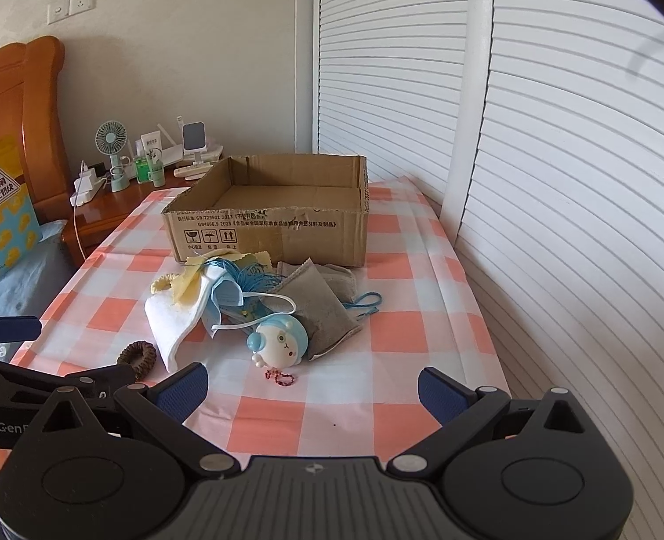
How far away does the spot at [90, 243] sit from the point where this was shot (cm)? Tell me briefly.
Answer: The camera is separated from the spot at [90, 243] by 63.8cm.
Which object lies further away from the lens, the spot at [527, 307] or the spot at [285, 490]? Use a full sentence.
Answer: Depth comparison of the spot at [527, 307] and the spot at [285, 490]: the farther is the spot at [527, 307].
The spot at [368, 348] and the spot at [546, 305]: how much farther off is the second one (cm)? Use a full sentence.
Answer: From the camera, the spot at [546, 305] is more distant than the spot at [368, 348] by 6.3cm.
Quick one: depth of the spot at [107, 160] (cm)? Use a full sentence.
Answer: Looking through the camera, the spot at [107, 160] is about 85.1cm away.
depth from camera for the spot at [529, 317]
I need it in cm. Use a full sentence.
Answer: Looking through the camera, the spot at [529, 317] is about 38.7cm away.
